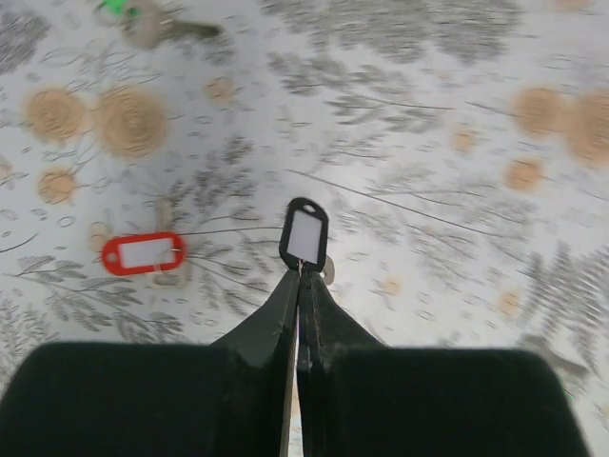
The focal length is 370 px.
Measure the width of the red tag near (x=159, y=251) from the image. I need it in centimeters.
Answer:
~2.1 cm.
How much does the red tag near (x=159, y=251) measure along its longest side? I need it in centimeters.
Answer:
~4.8 cm.
